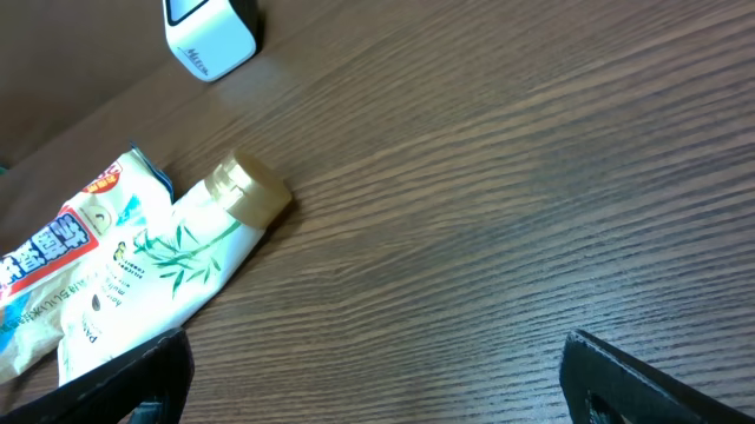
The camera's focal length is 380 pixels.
* **gap fingertips the packet near (45, 276) (centimetres):** 32.1
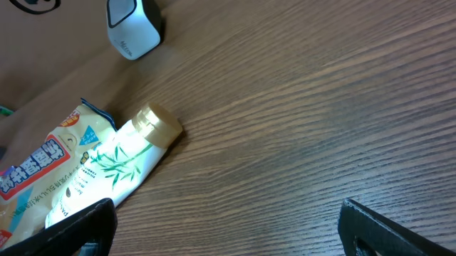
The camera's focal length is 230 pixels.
* **gap fingertips the packet near (33, 180) (centimetres):** 32.0
